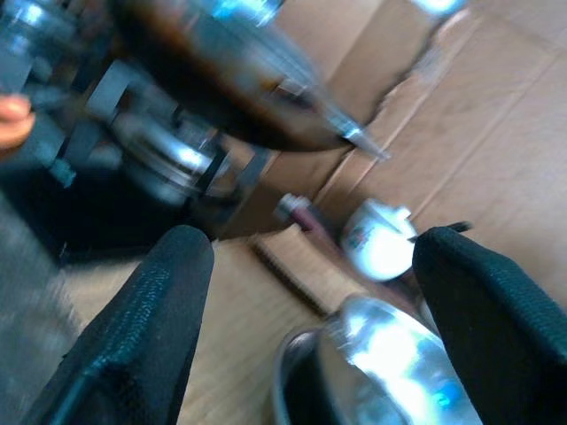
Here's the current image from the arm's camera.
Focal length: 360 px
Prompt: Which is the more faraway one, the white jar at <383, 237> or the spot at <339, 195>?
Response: the spot at <339, 195>

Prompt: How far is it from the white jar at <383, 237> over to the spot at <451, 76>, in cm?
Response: 30.0 centimetres

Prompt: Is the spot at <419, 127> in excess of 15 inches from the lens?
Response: yes

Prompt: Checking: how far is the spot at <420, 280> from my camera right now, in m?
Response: 0.097 metres

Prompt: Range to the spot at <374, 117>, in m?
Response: 0.631 metres

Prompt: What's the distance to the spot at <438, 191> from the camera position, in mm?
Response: 589 millimetres

